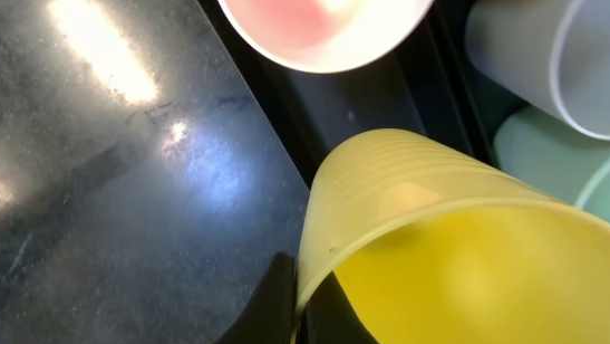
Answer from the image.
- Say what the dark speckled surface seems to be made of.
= It looks like polished stone, or something made to resemble it.
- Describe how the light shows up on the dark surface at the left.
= Bright reflections of light gleam on the dark surface.
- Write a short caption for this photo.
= Pastel cups beside a dark speckled surface
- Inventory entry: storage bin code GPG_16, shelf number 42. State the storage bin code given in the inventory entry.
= The storage bin code is GPG_16.
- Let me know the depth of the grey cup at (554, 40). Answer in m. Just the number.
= 0.139
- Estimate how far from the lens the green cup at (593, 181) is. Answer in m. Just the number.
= 0.165
